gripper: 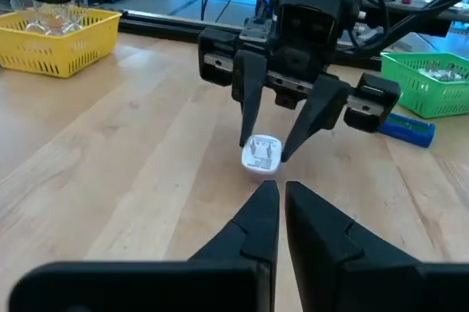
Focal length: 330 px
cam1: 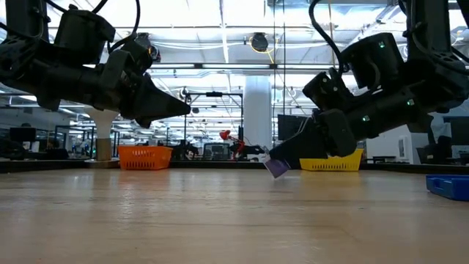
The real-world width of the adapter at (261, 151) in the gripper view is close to 0.030 m.
